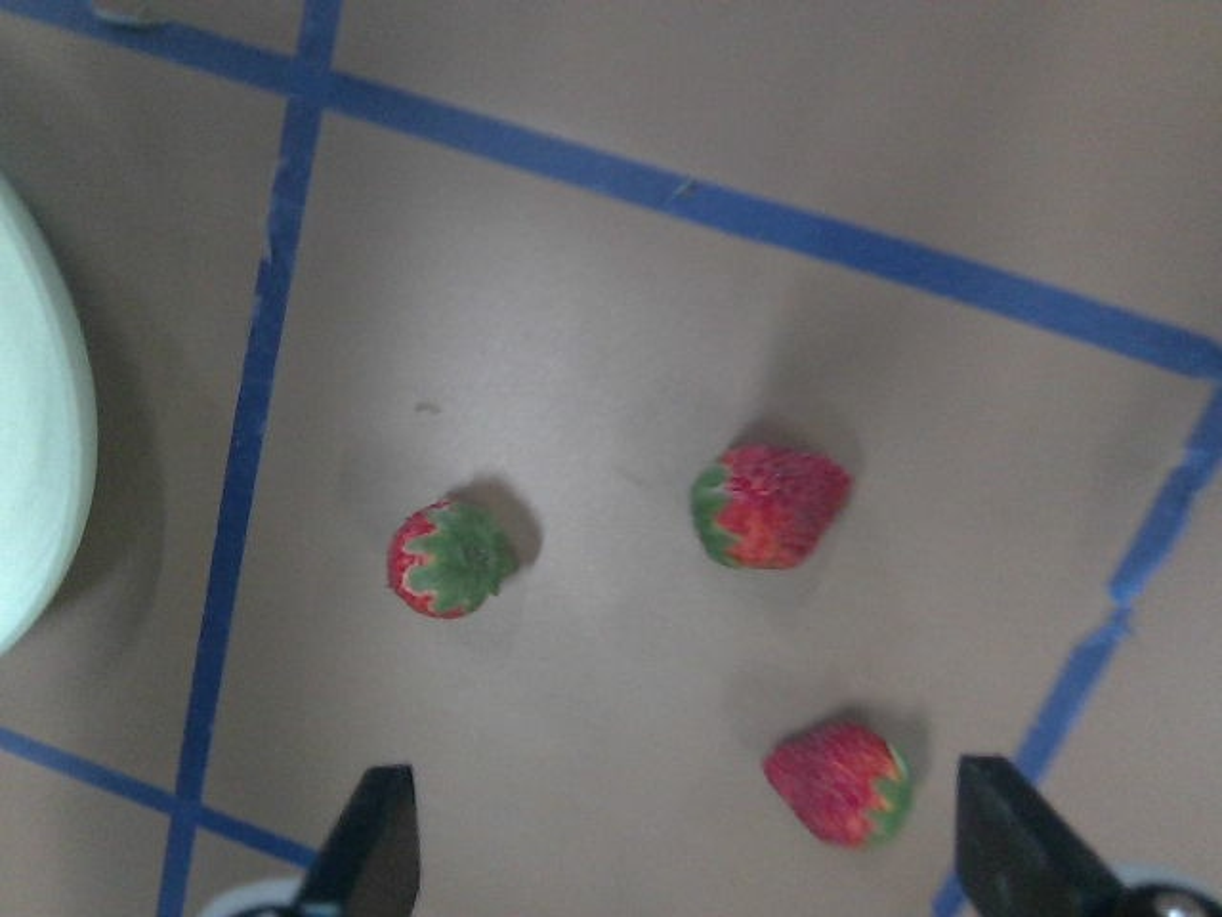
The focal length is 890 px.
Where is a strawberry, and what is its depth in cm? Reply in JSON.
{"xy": [451, 554], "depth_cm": 22.6}
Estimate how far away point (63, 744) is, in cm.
29.9
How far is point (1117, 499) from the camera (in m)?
0.22
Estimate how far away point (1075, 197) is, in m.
0.20
